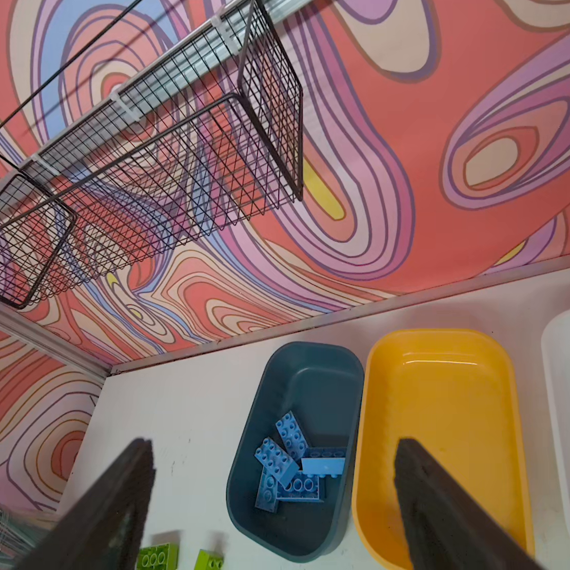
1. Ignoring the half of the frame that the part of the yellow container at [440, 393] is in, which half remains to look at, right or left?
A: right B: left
B
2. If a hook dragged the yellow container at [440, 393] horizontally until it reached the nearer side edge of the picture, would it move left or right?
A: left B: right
B
